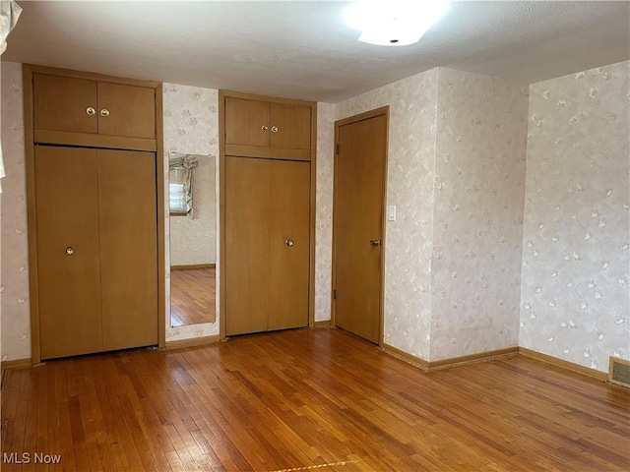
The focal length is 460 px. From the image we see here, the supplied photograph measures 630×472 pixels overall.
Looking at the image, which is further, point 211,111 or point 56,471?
point 211,111

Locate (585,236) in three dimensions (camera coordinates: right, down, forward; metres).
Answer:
(2.06, 0.00, 3.52)

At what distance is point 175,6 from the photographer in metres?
2.36

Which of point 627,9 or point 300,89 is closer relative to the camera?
point 627,9

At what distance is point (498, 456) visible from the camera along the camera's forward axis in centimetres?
236

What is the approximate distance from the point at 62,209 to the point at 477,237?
3.32 metres

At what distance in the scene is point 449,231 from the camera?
11.8 feet

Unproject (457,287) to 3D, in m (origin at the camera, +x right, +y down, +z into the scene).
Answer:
(1.14, 0.41, 3.68)

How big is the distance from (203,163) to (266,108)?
83 centimetres

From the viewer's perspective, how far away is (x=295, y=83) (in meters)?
3.89

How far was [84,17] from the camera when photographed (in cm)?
252

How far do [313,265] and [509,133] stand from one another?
2213mm

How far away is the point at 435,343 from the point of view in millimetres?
3609

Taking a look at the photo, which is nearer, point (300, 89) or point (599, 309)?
point (599, 309)

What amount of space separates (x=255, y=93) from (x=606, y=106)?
2873 millimetres

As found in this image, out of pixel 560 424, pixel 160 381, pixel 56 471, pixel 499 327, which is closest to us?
pixel 56 471

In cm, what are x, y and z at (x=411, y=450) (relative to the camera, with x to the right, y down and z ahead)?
(51, 112, 241)

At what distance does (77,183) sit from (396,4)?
2.77 meters

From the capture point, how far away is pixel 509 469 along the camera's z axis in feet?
7.36

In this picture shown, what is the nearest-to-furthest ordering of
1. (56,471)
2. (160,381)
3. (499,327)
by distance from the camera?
(56,471) < (160,381) < (499,327)

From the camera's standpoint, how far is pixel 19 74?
343 centimetres

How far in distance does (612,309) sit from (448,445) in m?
1.80

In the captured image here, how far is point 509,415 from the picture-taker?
2.83 m
